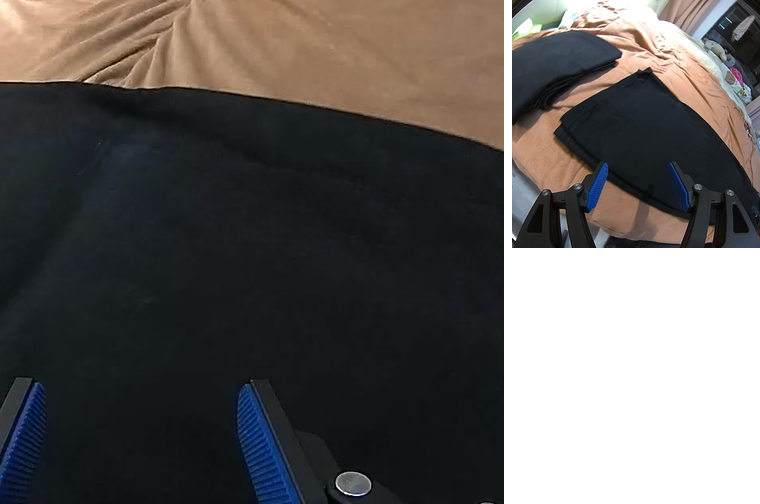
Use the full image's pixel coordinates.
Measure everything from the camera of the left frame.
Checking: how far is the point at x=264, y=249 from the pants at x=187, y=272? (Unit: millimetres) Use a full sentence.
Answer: Between the point at x=264, y=249 and the pants at x=187, y=272, the distance is 31 mm.
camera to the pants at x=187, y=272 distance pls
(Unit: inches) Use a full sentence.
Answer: In this image, the depth of the pants at x=187, y=272 is roughly 7.5 in.
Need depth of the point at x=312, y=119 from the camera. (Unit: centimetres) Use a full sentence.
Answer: The camera sees the point at x=312, y=119 at a depth of 24.6 cm.
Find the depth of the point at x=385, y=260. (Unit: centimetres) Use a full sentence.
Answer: The point at x=385, y=260 is at a depth of 19.3 cm.
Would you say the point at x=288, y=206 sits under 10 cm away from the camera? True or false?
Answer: false
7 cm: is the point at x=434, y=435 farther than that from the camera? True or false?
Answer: true
